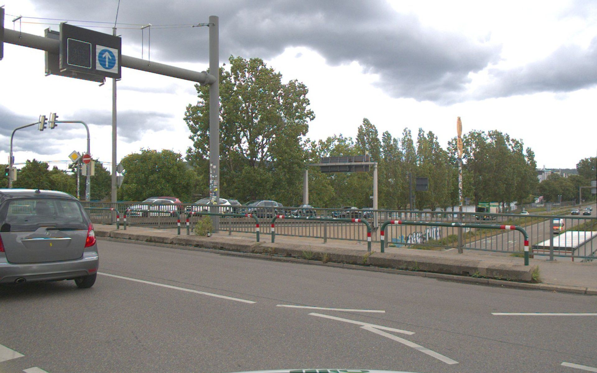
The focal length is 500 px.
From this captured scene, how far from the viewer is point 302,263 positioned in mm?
11935

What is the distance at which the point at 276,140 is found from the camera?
6554 cm

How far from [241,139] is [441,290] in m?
60.2

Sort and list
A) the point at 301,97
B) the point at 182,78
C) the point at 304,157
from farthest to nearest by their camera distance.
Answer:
the point at 301,97, the point at 304,157, the point at 182,78

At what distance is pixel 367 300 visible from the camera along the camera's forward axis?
751 centimetres

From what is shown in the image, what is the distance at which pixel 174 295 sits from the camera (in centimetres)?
787

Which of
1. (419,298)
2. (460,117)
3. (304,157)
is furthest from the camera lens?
(304,157)

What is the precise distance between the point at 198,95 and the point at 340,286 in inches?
2442

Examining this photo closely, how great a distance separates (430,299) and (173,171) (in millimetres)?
46804

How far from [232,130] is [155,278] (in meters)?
52.6

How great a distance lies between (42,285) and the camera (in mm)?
6999

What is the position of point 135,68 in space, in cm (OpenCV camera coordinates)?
(-544, -356, 1627)

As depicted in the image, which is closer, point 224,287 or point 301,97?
point 224,287

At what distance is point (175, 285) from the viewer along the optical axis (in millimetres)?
8844

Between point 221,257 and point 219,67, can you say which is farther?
point 219,67

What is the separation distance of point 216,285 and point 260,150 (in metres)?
54.2

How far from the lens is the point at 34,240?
6.96m

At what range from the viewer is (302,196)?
74.5 m

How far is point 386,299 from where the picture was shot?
7636 mm

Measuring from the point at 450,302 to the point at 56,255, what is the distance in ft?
18.5

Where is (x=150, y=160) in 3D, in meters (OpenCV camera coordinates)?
(-16.13, -2.29, 52.82)

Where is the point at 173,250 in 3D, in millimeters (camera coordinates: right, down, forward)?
(-3780, 1869, 14614)
